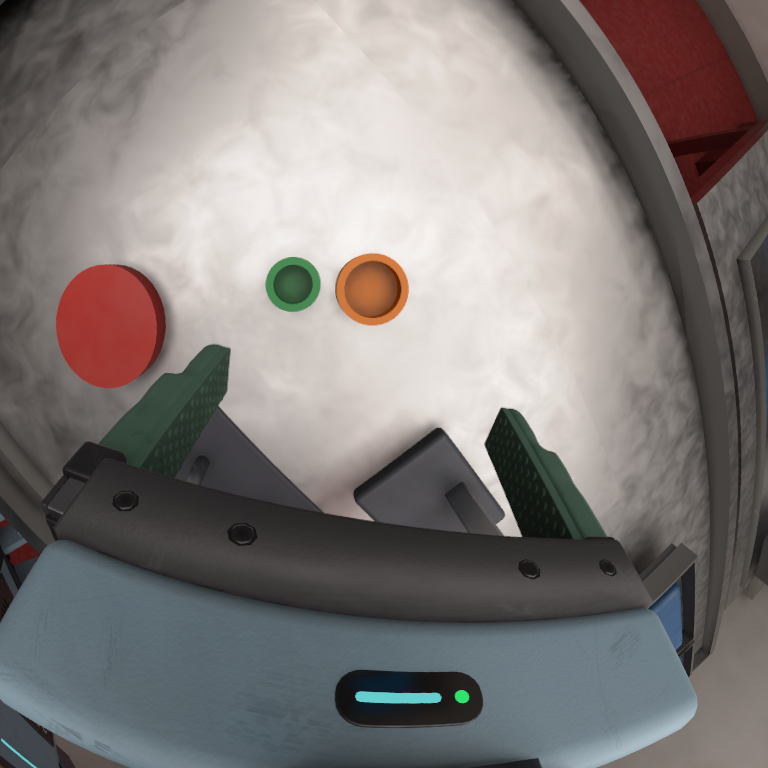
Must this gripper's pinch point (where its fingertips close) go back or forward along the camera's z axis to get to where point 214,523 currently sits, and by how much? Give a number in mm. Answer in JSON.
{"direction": "back", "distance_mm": 98}

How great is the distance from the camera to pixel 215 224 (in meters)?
0.35

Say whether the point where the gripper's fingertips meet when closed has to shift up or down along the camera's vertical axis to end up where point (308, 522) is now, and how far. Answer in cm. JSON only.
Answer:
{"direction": "down", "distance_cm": 1.7}

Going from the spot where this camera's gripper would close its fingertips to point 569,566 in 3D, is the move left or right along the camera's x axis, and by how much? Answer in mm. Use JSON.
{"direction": "right", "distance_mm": 44}

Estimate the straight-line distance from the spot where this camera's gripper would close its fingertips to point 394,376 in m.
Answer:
0.29

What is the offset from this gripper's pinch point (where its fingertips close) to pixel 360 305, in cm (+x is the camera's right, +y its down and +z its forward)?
(-1.8, -9.1, 25.9)

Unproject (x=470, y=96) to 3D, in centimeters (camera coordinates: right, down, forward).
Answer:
(11.3, -37.7, 40.2)

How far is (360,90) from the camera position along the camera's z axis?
0.34 meters

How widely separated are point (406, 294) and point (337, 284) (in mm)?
73

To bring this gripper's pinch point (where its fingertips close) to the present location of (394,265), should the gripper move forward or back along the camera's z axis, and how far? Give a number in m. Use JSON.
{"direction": "forward", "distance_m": 0.236}

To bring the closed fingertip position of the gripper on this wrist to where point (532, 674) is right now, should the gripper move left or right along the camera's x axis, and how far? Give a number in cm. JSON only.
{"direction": "right", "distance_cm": 2.9}

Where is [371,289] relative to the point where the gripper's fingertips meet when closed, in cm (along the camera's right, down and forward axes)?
(-0.6, -10.8, 25.6)

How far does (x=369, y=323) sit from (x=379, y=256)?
7.1cm

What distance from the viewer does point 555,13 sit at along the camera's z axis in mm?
327

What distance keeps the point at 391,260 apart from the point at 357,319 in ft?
0.23

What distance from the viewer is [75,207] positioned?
0.31 metres

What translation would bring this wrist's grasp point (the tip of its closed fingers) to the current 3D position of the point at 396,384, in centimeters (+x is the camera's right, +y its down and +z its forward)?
(2.2, -0.6, 29.3)

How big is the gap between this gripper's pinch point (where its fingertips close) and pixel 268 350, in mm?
282

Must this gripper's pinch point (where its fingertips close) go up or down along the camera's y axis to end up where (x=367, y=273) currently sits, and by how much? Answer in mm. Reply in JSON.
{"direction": "up", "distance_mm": 124}

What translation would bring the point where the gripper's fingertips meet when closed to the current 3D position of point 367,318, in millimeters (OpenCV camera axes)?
(-10, -74, 246)
